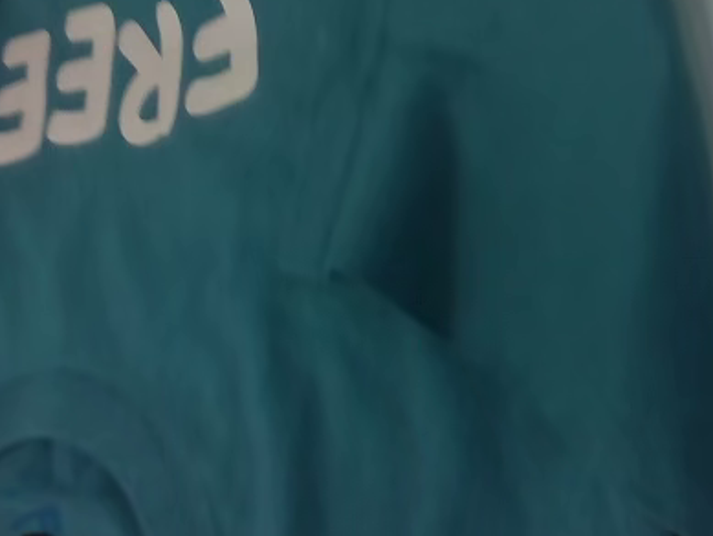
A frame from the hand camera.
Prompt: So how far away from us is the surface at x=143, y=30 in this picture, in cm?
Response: approximately 41.3 cm

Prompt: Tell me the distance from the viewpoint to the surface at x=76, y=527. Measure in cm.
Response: approximately 39.0 cm

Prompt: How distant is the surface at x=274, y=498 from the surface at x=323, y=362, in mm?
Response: approximately 43 mm

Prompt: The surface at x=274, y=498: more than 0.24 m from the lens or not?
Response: yes

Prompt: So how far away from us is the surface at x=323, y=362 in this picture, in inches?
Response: approximately 12.8 in

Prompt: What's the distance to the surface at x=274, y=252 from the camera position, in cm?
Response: approximately 34.8 cm

